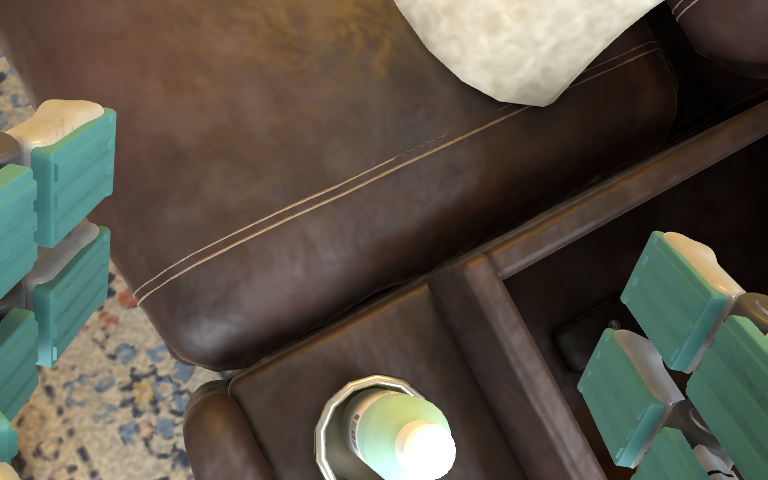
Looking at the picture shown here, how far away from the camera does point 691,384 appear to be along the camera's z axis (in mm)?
121

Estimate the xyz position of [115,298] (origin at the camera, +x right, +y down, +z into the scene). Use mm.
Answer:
(-373, 81, 877)

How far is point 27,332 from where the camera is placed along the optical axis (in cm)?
11.1

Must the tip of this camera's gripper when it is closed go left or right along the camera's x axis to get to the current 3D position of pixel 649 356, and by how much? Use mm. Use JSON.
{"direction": "right", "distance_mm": 65}

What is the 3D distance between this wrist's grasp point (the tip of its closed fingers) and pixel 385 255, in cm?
37.5

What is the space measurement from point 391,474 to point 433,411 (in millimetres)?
45

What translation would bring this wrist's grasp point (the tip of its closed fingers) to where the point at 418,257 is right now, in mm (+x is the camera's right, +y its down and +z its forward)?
(32, 10, 395)

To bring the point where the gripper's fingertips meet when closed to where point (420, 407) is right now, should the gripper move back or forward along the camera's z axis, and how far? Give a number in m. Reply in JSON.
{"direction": "forward", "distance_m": 0.239}

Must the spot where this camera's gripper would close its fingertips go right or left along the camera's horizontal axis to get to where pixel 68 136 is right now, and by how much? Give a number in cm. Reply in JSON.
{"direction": "left", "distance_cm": 5.5}

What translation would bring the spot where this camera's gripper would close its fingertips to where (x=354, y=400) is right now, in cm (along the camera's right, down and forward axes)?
(-2.0, 11.6, 32.9)

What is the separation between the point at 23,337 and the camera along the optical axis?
0.109 m

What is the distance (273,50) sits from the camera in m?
0.503

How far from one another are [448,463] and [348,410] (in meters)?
0.138

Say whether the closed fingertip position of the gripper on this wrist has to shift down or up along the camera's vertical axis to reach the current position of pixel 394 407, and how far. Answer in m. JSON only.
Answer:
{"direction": "down", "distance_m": 0.097}

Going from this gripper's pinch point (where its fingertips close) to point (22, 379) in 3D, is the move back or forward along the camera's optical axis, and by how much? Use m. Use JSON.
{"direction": "back", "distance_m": 0.036}

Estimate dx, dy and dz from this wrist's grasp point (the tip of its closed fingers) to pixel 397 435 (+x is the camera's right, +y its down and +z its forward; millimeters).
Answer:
(10, 108, 219)

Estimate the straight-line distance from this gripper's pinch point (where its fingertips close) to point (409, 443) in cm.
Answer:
22.4

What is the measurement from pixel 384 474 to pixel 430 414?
45 mm

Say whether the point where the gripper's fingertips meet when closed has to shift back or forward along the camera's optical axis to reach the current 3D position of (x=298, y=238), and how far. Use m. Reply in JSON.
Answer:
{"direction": "forward", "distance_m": 0.348}

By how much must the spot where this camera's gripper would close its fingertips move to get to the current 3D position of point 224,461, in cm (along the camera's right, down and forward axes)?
(-11.0, 15.1, 29.8)
